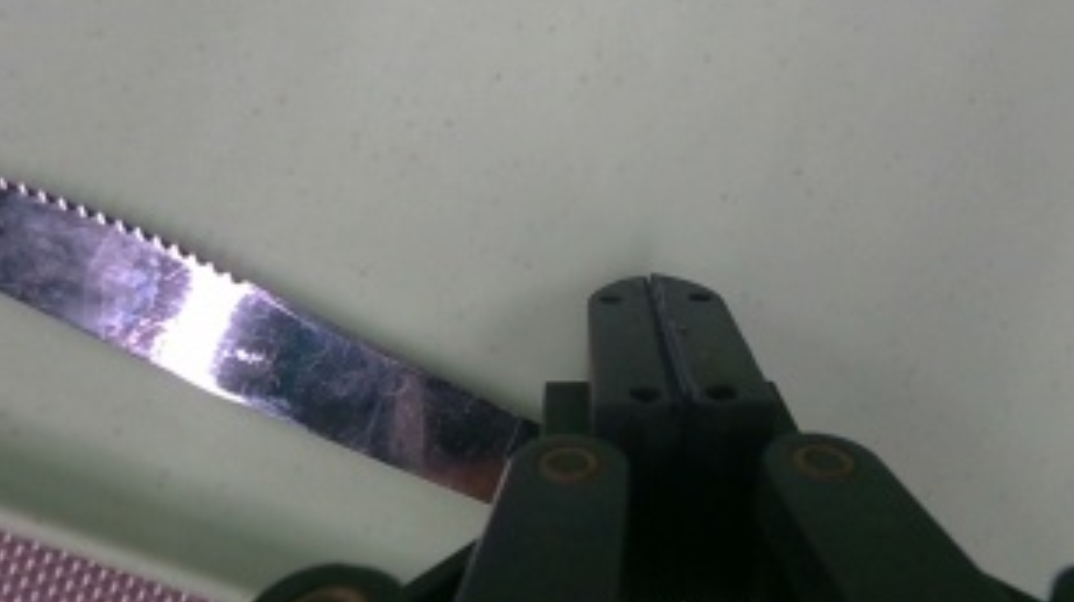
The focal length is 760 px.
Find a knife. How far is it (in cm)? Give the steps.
Location: (78, 264)
Edges: (160, 365), (208, 264)
Span in the image = √((208 − 160)² + (365 − 264)²) = 112 px
Physical span ≈ 1.7 cm
Distance from the camera = focal length × physical span / span in the image = 760 × 1.7 / 112 = 11.5 cm
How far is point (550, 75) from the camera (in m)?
0.117
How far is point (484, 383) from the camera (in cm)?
10.1
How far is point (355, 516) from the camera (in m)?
0.099
